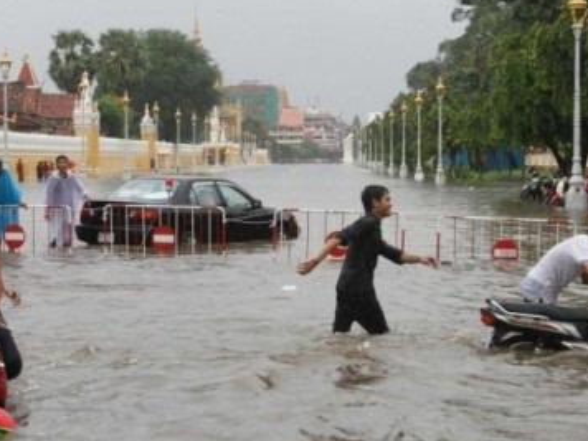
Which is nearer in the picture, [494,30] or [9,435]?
[9,435]

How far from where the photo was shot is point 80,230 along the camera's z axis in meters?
20.8

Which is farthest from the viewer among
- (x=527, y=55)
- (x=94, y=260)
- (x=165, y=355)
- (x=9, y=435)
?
(x=527, y=55)

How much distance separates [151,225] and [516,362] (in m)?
11.4

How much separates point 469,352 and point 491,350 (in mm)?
170

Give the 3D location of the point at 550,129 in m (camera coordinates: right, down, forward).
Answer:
(8.63, -3.05, 44.43)

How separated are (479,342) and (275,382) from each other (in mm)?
2409

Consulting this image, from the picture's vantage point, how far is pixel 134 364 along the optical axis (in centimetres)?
953

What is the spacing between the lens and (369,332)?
33.4 feet

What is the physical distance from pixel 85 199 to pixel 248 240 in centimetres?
287

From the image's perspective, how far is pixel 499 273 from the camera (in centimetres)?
1689

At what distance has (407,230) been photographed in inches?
983

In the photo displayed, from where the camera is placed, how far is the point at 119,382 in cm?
880

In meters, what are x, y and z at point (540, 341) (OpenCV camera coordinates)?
(1.84, 0.90, 9.81)

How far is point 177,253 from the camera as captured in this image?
1940cm

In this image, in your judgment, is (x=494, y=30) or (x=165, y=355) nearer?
(x=165, y=355)

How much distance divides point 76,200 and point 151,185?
1.51 m

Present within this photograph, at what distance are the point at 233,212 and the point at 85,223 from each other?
2408 millimetres

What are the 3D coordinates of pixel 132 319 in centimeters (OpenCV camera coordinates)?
(-149, 92, 1204)

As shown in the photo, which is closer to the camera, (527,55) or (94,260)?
(94,260)

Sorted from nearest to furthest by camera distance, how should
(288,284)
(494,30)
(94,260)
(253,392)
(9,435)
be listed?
(9,435) < (253,392) < (288,284) < (94,260) < (494,30)

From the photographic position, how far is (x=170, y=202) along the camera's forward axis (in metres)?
20.8

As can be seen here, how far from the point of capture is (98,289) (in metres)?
14.6
